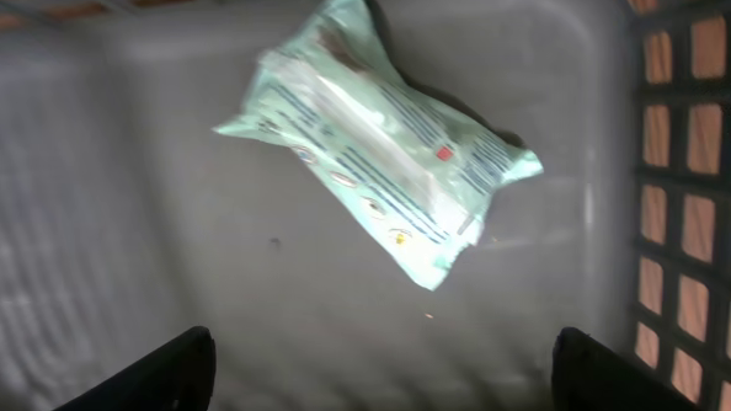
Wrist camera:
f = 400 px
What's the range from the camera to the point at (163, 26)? 18.9 cm
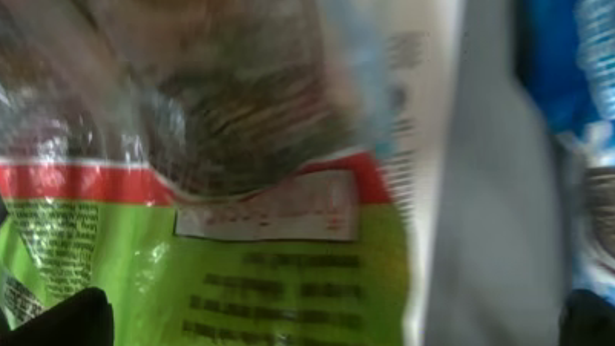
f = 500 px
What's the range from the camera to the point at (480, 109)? 15.4 cm
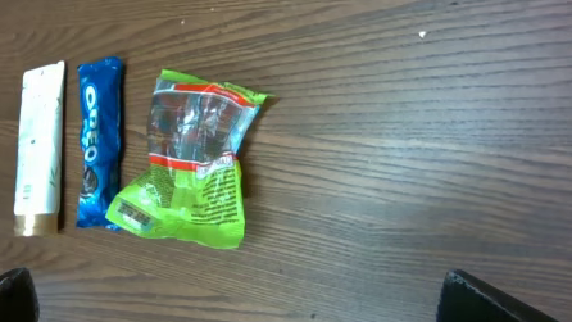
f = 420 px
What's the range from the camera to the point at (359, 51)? 37.4 cm
